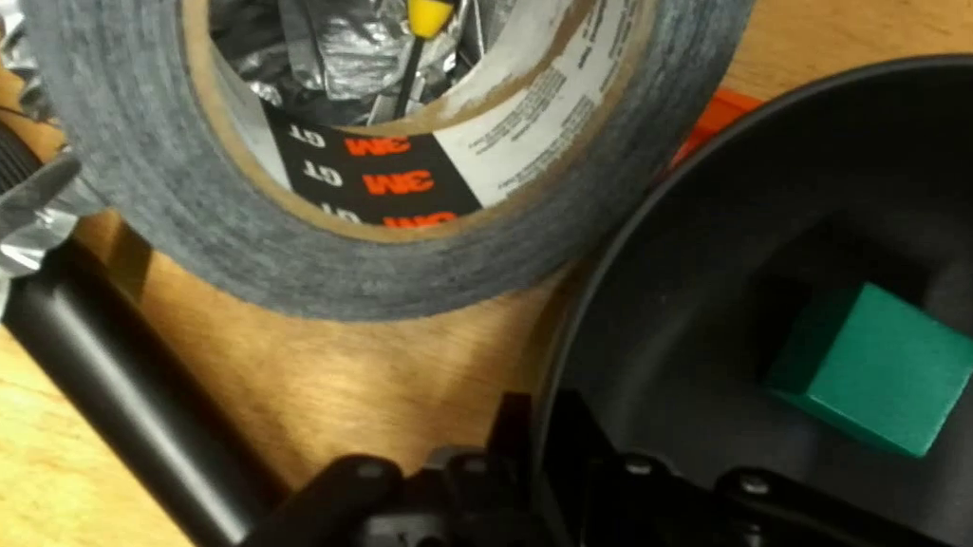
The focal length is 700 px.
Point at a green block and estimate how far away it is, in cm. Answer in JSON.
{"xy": [891, 370], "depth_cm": 16.5}
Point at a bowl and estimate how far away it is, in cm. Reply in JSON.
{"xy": [682, 312], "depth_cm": 19.1}
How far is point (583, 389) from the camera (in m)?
0.19
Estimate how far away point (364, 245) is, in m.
0.14
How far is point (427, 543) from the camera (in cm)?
11.8
